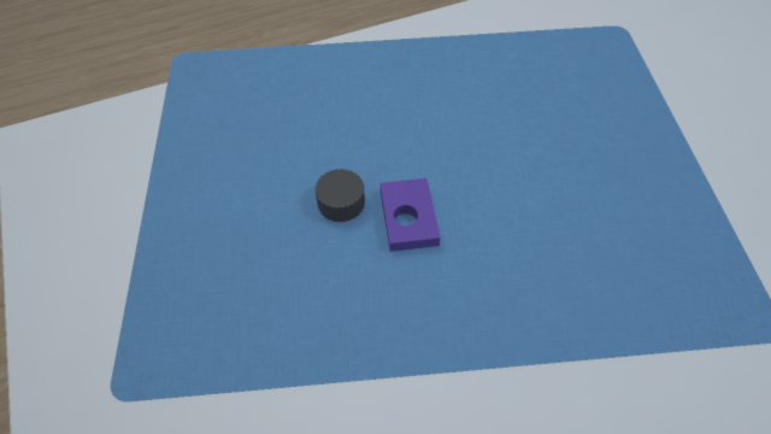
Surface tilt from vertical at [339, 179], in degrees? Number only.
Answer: 90
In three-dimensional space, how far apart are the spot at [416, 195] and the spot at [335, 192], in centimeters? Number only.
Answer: 7.8
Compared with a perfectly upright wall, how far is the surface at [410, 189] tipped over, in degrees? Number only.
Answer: 90
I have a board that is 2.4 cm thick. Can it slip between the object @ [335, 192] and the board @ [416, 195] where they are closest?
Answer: No
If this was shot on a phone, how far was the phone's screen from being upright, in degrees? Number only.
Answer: 55
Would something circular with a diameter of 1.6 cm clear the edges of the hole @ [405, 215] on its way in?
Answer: Yes
